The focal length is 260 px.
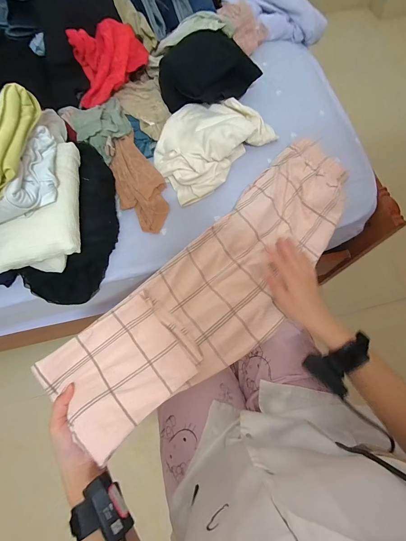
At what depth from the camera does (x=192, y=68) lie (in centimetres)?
54.2

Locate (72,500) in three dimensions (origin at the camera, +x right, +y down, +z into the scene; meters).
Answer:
(-0.172, 0.303, 0.348)

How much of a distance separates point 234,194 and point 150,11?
0.427 meters

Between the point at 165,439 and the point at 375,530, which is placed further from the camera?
the point at 165,439

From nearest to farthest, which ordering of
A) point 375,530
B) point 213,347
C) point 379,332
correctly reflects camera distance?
point 375,530 → point 213,347 → point 379,332

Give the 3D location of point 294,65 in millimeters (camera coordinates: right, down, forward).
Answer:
(236, -529, 678)

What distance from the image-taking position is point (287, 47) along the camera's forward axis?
70.0 centimetres

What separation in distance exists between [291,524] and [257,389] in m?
0.292

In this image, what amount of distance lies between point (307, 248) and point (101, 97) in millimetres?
535

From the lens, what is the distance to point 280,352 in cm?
47.8

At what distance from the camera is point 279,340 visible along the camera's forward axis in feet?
1.573

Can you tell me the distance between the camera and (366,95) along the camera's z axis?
1.665 meters

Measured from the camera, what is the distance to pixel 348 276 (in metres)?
1.142

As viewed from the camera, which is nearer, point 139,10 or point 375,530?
point 375,530

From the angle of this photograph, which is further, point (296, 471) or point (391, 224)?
point (391, 224)

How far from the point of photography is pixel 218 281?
19.59 inches

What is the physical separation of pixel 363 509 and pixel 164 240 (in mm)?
463

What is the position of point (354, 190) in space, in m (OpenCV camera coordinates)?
(0.336, -0.178, 0.585)

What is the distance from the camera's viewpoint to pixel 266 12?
67.6 centimetres

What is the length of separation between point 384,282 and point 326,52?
150.3 centimetres

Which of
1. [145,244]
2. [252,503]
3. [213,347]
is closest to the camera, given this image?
[252,503]

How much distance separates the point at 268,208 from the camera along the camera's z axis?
50.8cm

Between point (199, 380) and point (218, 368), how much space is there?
0.038m
